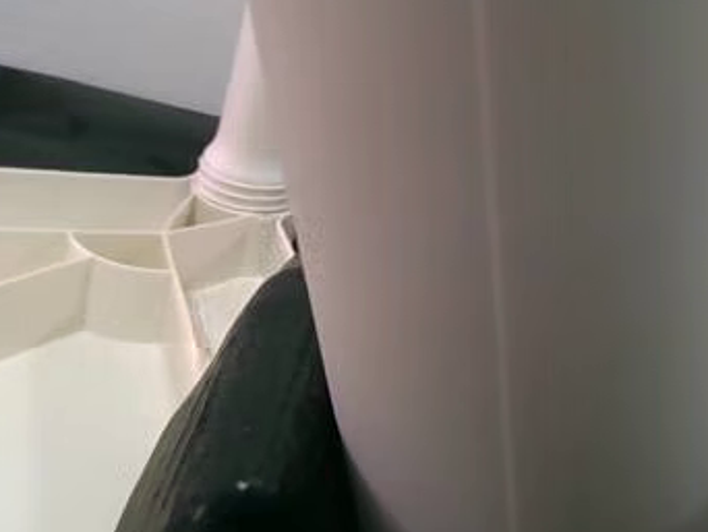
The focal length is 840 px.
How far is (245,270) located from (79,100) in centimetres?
17.6

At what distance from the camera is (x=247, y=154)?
0.342 m

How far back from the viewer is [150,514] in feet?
0.196

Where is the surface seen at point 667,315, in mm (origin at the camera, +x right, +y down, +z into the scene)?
(20, 3, 52)

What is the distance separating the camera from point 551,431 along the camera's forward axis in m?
0.054

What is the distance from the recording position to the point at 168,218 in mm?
379

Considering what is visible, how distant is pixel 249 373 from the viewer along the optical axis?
0.210ft

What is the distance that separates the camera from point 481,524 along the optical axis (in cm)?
5.9

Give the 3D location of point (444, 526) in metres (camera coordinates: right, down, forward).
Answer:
(0.006, 0.018, 0.060)

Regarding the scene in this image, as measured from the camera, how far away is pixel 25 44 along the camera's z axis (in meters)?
0.439

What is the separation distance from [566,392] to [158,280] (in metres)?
0.293

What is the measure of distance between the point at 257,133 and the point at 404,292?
0.293 meters

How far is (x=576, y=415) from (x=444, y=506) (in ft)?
0.039

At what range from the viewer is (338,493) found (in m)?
0.063

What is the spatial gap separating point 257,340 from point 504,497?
22mm

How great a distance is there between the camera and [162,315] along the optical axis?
1.089ft

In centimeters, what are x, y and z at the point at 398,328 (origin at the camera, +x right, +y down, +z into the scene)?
(0.3, 0.4, 5.5)
